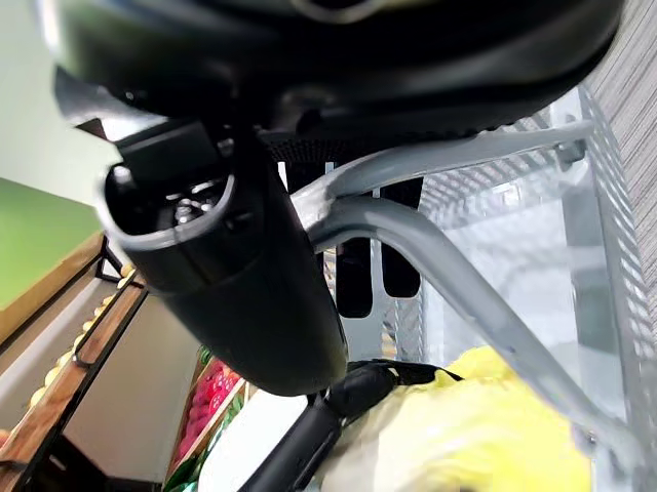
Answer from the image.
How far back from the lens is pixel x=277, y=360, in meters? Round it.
0.07m.
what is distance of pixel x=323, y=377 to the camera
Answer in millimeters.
77mm.
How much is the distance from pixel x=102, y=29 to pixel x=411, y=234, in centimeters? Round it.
6cm.
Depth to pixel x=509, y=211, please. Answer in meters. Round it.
0.37m.
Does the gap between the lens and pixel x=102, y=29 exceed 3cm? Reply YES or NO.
YES.
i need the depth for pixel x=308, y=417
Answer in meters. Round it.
0.17m.
